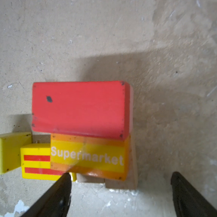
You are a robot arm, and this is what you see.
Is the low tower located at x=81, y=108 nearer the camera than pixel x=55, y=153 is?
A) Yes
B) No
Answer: A) Yes
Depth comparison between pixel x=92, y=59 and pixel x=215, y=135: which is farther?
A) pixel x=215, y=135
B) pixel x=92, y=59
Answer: B) pixel x=92, y=59
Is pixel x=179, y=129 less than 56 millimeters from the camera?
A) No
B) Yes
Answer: A) No
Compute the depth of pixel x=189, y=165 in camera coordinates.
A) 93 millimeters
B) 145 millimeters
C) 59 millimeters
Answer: A) 93 millimeters
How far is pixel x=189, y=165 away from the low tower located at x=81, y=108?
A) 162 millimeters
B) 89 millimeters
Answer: B) 89 millimeters
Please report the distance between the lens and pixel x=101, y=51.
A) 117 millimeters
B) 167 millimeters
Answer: A) 117 millimeters
